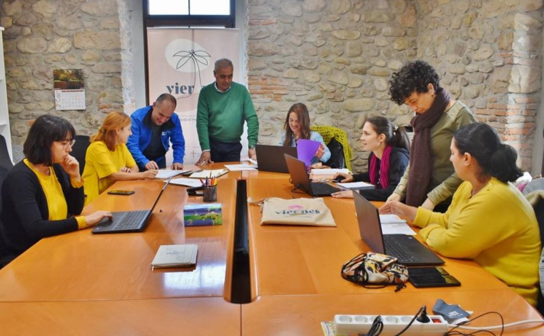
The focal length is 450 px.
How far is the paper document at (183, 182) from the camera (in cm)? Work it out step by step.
Edges: (169, 181), (201, 184)
Actual size ≈ 21.6 cm
Apparent size = sqrt((201 - 169)^2 + (184 - 181)^2) = 32 px
Depth = focal length * actual size / apparent size = 450 * 21.6 / 32 = 303.8 cm
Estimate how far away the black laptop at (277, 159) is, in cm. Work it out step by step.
Edges: (256, 154), (297, 156)
Actual size ≈ 31.6 cm
Apparent size = sqrt((297 - 256)^2 + (156 - 154)^2) = 41 px
Depth = focal length * actual size / apparent size = 450 * 31.6 / 41 = 346.8 cm
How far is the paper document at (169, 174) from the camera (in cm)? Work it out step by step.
Edges: (157, 171), (187, 171)
Actual size ≈ 22.5 cm
Apparent size = 187 - 157 = 30 px
Depth = focal length * actual size / apparent size = 450 * 22.5 / 30 = 337.5 cm
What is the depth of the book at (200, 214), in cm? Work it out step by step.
Edges: (183, 215), (222, 213)
Actual size ≈ 18.1 cm
Apparent size = sqrt((222 - 183)^2 + (215 - 213)^2) = 39 px
Depth = focal length * actual size / apparent size = 450 * 18.1 / 39 = 208.8 cm
